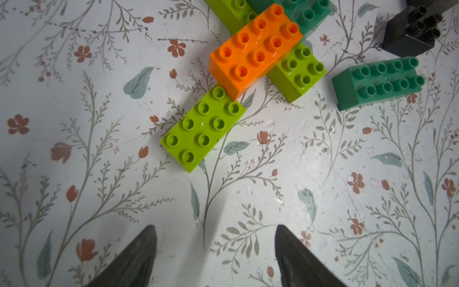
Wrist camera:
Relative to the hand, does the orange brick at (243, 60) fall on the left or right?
right

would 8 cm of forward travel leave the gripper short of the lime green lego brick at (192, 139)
no

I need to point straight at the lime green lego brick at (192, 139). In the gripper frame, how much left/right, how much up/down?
left by 2.1 cm and up by 3.3 cm

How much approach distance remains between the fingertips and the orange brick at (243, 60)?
7.0 cm

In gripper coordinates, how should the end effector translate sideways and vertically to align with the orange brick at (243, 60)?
right by 1.8 cm and up by 8.5 cm

